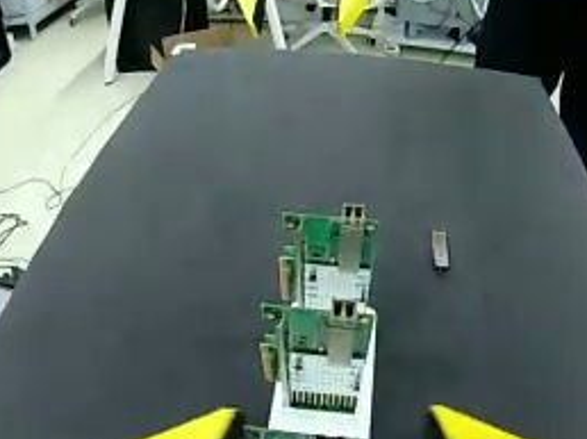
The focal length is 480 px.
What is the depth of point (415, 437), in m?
0.357
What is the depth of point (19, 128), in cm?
201.3
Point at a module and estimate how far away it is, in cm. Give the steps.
Position in the image: (324, 267)
Edge pixels: (280, 257), (374, 257)
Size in pixels = 374 - 280 = 94 px
Real size ≈ 6.7 cm
Depth = focal length × real size / size in pixels = 480 × 6.7 / 94 = 34.2 cm
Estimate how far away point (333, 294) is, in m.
0.359
